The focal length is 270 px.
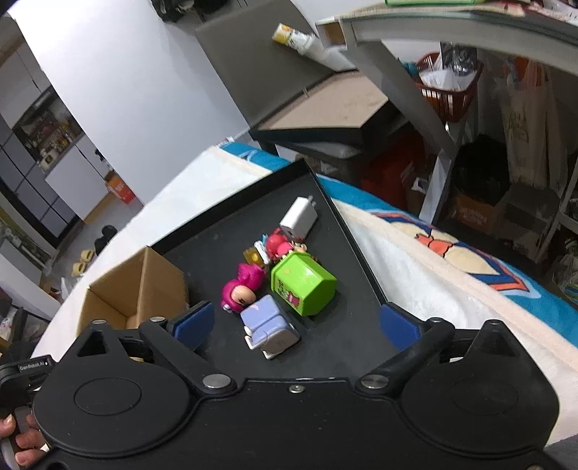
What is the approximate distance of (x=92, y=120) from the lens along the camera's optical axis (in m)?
1.042

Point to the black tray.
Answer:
(354, 260)

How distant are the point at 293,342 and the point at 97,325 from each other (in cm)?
20.9

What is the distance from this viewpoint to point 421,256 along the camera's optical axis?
25.8cm

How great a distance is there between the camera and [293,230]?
1.065ft

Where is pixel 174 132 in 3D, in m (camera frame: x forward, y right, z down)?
(1.395, -0.726, -0.634)

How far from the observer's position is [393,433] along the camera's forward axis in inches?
1.55

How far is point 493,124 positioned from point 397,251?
1.889ft

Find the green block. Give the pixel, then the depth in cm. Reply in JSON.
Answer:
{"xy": [301, 284], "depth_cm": 25.2}

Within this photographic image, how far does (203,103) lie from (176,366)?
1.683 m

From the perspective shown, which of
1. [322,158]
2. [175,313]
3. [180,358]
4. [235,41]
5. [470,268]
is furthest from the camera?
[235,41]

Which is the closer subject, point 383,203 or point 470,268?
point 470,268

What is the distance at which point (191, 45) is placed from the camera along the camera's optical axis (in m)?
1.172

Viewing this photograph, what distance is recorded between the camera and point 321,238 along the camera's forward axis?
337 mm

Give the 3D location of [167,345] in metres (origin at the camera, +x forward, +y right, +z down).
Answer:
(0.069, -0.038, 0.032)

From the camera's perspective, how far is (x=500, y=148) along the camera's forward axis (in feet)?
1.742

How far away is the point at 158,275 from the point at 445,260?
33.0cm

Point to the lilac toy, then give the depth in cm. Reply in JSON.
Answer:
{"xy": [269, 325], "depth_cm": 24.1}

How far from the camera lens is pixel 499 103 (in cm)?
37.3

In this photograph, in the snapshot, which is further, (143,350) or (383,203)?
(383,203)
